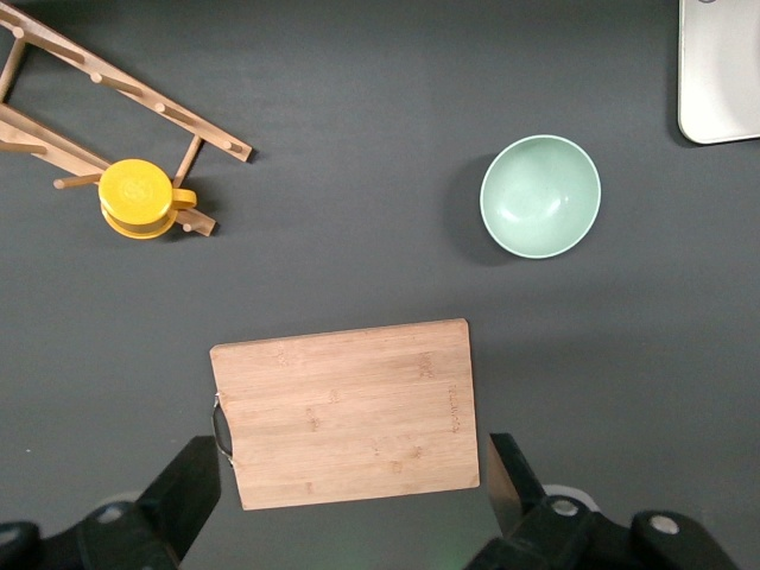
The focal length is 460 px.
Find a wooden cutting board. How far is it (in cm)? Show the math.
Location: (352, 415)
Edge pixels: (230, 428), (473, 402)
Apparent size = sqrt((473 - 230)^2 + (428 - 402)^2) = 244 px
Real size: about 32.3 cm
Distance from the camera = focal length * real size / apparent size = 460 * 32.3 / 244 = 60.9 cm
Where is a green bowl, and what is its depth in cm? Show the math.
Location: (542, 189)
Edge pixels: (496, 240), (584, 152)
Apparent size = sqrt((584 - 496)^2 + (240 - 152)^2) = 124 px
Real size: about 13.6 cm
Distance from the camera = focal length * real size / apparent size = 460 * 13.6 / 124 = 50.5 cm
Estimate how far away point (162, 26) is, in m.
0.519
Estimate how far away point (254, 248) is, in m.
0.572
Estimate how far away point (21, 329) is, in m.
0.591
